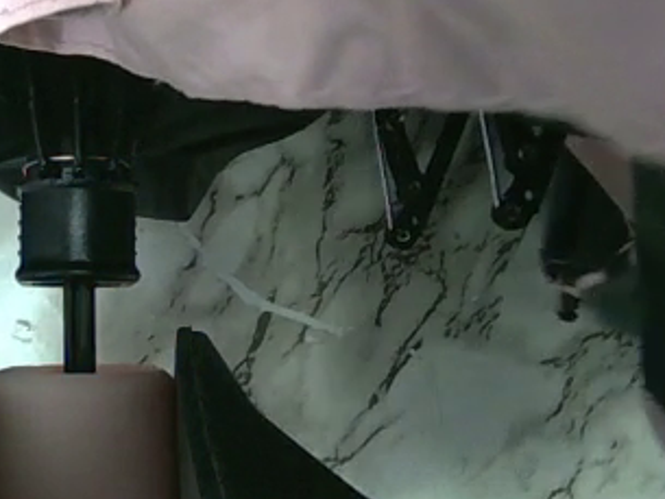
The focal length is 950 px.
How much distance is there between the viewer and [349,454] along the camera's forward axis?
19.8 cm

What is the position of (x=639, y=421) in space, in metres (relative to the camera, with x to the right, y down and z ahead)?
(0.059, 0.034, 0.204)

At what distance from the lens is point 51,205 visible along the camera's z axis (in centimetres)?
12.6

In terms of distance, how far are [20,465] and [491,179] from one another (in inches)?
4.12

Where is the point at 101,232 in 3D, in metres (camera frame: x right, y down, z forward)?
(-0.032, -0.002, 0.128)

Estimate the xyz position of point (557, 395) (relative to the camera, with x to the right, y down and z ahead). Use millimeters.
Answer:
(43, 29, 201)

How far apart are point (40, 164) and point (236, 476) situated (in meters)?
0.06

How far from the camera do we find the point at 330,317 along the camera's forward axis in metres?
0.20

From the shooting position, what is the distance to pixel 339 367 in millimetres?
196

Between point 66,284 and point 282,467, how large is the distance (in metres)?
0.05

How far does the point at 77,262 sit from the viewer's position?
0.412 feet

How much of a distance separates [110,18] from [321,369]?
0.329 feet

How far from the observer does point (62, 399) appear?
11.8 centimetres

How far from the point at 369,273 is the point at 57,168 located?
0.08m

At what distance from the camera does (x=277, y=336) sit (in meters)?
0.19

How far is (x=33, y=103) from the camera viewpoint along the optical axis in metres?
0.13

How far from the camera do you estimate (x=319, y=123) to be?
19.1 cm
